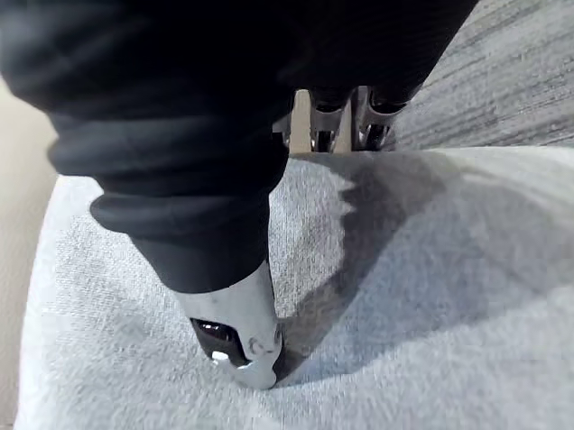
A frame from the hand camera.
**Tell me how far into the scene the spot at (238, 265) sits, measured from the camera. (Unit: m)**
Relative to the camera, the spot at (238, 265) sits at a depth of 0.063 m.

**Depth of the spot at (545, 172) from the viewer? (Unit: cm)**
From the viewpoint of this photo, the spot at (545, 172) is 13.0 cm away.

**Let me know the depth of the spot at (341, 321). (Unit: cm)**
The spot at (341, 321) is at a depth of 10.1 cm.

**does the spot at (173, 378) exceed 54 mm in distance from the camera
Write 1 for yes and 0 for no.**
1

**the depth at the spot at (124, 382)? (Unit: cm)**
The spot at (124, 382) has a depth from the camera of 9.3 cm.

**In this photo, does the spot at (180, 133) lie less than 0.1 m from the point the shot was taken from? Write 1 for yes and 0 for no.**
1

